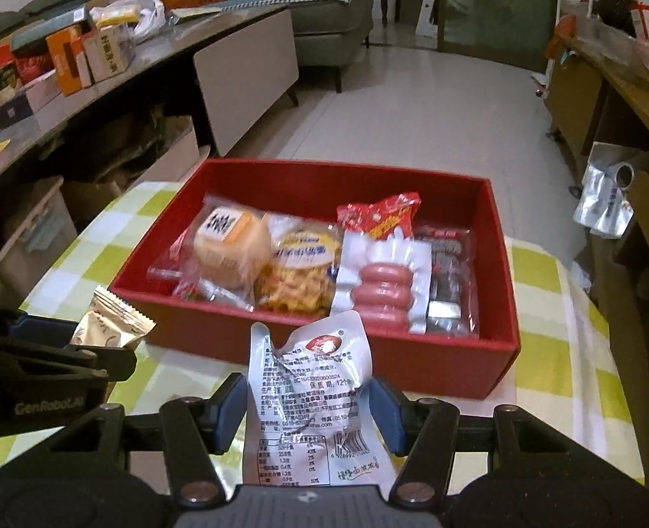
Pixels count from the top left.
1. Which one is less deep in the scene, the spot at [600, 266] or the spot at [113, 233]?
The spot at [113, 233].
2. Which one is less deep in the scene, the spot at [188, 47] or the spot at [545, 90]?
The spot at [188, 47].
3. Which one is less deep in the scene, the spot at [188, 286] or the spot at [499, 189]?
The spot at [188, 286].
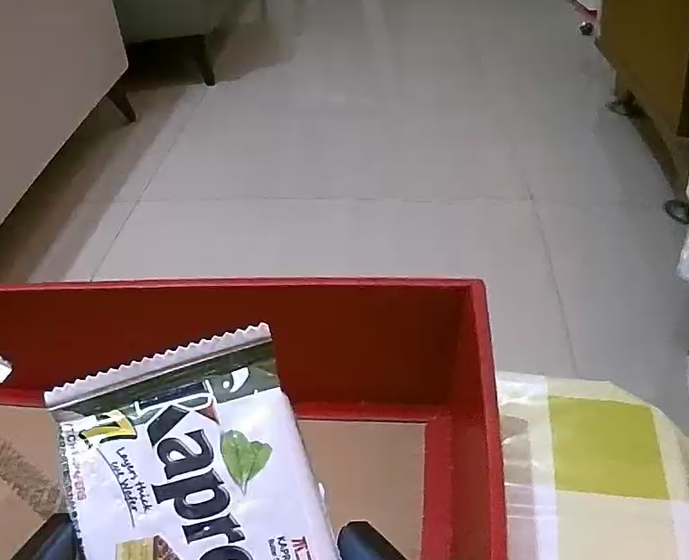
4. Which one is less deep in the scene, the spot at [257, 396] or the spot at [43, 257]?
The spot at [257, 396].
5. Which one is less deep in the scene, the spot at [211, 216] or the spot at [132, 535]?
The spot at [132, 535].
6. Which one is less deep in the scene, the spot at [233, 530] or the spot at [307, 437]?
The spot at [233, 530].
